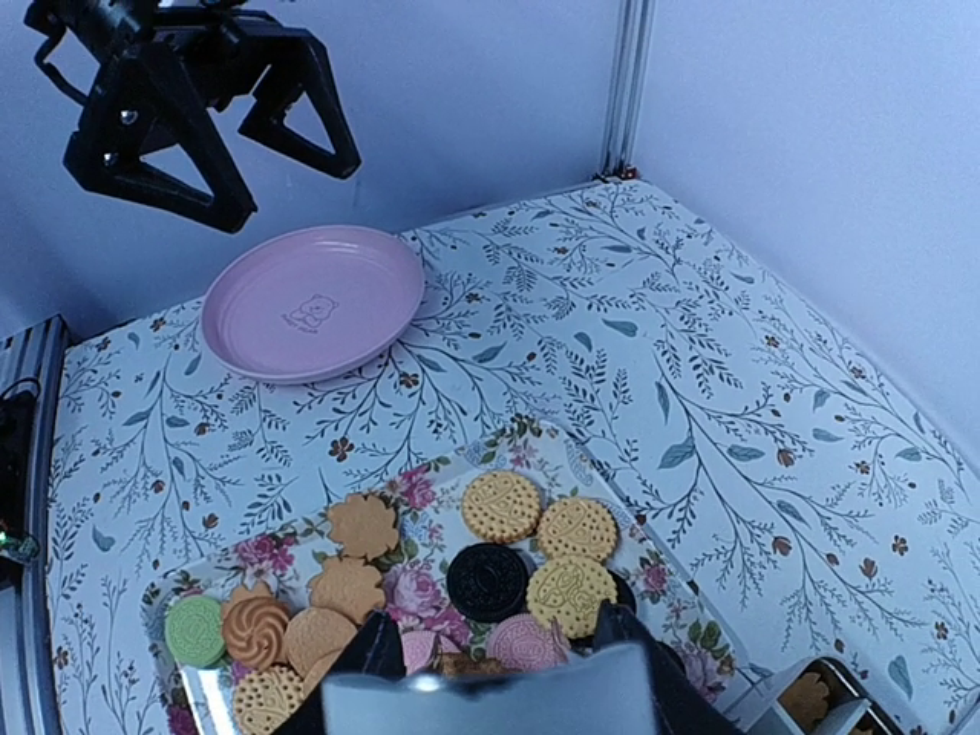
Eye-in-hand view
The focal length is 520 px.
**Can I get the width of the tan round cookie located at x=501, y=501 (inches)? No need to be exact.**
Probably around 2 inches.

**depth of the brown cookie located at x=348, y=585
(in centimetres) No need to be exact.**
I'd say 26 centimetres.

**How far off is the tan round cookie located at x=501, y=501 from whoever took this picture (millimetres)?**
Roughly 306 millimetres.

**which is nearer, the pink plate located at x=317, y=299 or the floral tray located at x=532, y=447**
The floral tray is nearer the lens.

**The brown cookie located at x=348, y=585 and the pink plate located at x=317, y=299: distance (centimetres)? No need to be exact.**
It comes to 26 centimetres.

